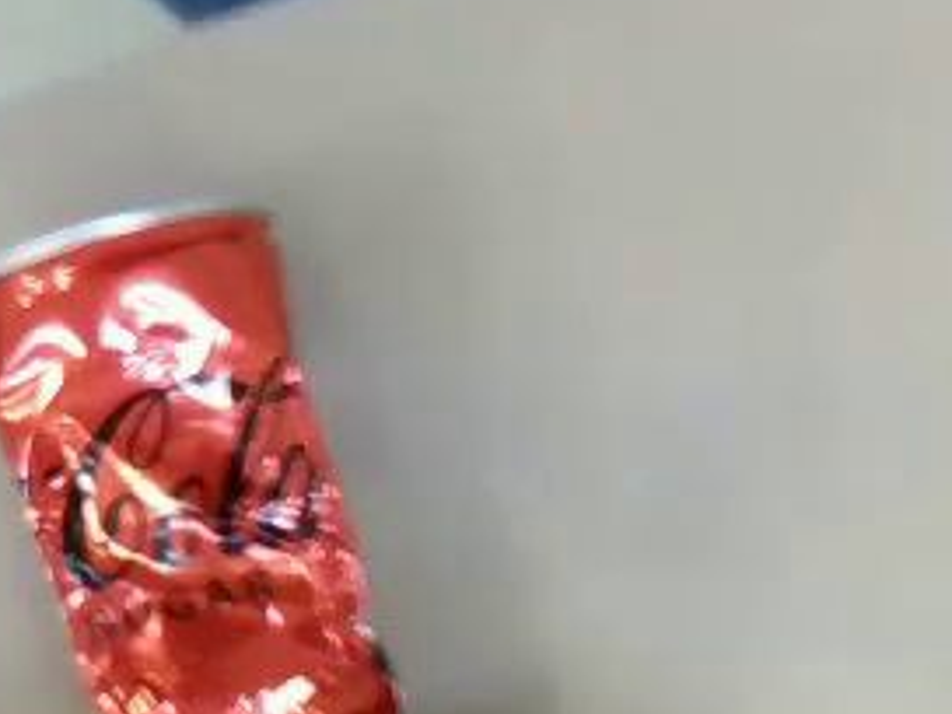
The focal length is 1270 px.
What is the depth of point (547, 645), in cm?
22.4
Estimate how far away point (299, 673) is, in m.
0.181
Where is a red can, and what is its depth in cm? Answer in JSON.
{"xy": [218, 614], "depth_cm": 17.9}
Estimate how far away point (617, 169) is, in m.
0.221
